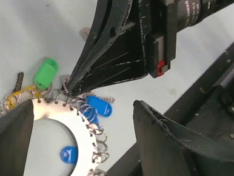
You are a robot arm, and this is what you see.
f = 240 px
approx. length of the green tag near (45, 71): 5 cm
